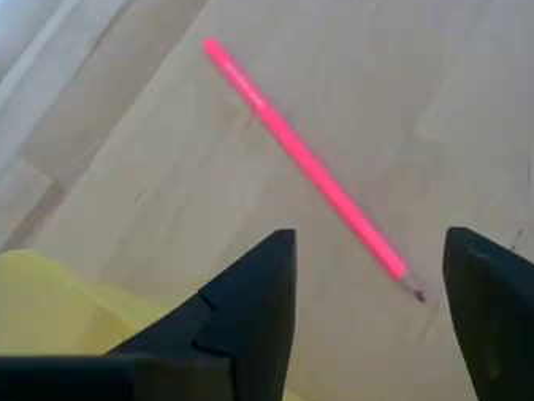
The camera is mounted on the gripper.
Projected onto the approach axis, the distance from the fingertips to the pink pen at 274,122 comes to 6 inches.
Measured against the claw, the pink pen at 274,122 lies left.
